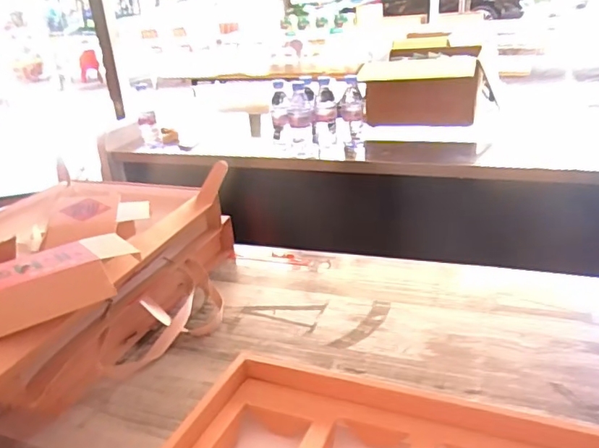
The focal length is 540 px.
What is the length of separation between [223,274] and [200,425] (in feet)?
1.534

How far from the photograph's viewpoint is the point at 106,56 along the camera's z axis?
8.637 ft

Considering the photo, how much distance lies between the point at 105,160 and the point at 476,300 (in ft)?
3.949

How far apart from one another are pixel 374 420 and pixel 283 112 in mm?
958

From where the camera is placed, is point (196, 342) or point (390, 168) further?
point (390, 168)

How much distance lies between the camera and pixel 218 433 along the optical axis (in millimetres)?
583

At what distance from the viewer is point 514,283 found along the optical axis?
887 millimetres

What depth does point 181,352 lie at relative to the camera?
78.9cm

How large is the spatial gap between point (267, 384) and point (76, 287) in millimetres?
247

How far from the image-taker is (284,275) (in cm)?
100.9

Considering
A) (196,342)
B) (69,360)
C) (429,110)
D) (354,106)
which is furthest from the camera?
(429,110)

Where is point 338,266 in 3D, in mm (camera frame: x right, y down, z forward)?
(73, 79, 1004)

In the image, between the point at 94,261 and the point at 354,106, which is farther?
the point at 354,106

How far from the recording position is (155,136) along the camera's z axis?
154.2cm

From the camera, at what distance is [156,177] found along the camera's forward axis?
1680 mm

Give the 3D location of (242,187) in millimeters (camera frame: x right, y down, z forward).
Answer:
(-239, -153, 2248)

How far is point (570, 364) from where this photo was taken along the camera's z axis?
69.8 centimetres

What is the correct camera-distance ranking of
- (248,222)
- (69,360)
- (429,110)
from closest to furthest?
(69,360) < (429,110) < (248,222)

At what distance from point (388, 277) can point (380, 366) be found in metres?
0.247

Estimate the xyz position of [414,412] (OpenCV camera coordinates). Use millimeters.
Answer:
(126, 206, 586)

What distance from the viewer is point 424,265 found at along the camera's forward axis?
96.8cm

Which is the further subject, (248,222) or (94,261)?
(248,222)

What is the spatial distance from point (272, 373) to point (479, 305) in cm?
37.0
